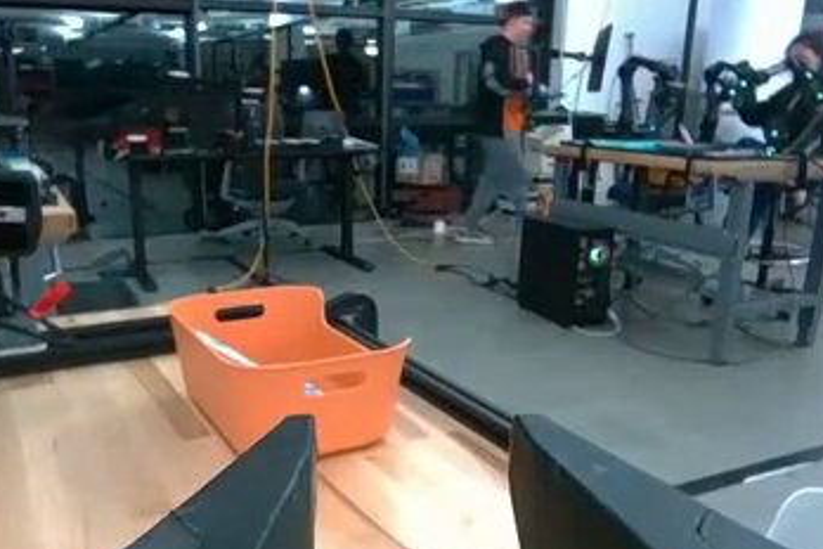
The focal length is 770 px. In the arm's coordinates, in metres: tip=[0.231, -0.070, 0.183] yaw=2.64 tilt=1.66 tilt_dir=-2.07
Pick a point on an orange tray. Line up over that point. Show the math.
Orange tray: at (292, 367)
Spot straight below the gripper: below the image
Gap right in the image ≈ -0.050 m
Gap up in the image ≈ 0.381 m
Image right, in the arm's axes = (cos(yaw), sin(yaw)) = (cos(2.64), sin(2.64)) = (-0.877, 0.481)
Image up, in the arm's axes = (-sin(yaw), cos(yaw)) = (-0.481, -0.877)
Move = gap right × image right + gap up × image up = -0.050 × (-0.877, 0.481) + 0.381 × (-0.481, -0.877) = (-0.139, -0.358) m
Goal = tip + move = (0.231, -0.070) + (-0.139, -0.358) = (0.092, -0.428) m
Distance to move = √((-0.139)² + (-0.358)²) = 0.384 m
Lined up to begin with (within 0.02 m)? 0.384 ≥ 0.02, so no
